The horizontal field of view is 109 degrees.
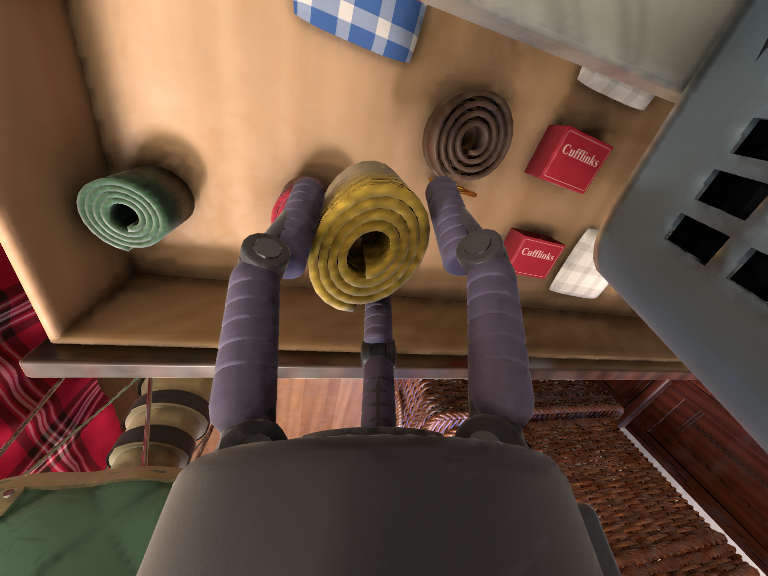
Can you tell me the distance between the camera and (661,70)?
0.13m

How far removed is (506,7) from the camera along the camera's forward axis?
0.351 ft

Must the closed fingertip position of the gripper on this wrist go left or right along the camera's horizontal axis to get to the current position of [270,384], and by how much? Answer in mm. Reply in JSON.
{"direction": "left", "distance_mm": 22}

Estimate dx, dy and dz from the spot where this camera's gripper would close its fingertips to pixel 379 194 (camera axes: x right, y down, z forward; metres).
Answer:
(0.002, -0.008, -0.032)

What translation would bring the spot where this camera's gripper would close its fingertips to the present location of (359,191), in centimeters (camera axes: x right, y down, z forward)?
(-0.5, -0.9, -3.4)

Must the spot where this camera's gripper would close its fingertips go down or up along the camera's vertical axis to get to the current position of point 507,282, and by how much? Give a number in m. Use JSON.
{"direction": "down", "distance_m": 0.023}

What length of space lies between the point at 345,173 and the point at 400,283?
63 mm

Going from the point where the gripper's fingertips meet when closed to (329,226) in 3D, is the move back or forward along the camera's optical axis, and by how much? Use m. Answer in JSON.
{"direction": "back", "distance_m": 0.029}

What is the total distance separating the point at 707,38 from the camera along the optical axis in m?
0.12

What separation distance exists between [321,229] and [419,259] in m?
0.04

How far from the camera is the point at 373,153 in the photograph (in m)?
0.28

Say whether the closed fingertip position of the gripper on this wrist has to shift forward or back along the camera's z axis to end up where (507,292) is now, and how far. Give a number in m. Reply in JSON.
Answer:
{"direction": "back", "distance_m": 0.056}

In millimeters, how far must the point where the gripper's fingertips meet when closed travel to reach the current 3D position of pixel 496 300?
72

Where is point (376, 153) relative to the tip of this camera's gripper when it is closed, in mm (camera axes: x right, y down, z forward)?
(-4, -111, 147)

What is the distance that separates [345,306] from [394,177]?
0.189ft

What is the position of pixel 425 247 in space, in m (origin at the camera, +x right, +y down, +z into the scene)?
(0.016, -0.016, 0.109)

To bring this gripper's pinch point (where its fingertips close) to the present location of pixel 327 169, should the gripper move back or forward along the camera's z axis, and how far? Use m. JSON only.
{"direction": "forward", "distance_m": 0.147}

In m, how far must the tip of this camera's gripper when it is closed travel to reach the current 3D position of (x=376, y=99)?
0.19

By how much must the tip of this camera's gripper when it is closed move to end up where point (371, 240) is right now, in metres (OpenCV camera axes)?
(-0.003, 0.001, 0.008)

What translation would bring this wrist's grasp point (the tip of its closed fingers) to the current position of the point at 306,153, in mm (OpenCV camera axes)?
(-71, -105, 136)
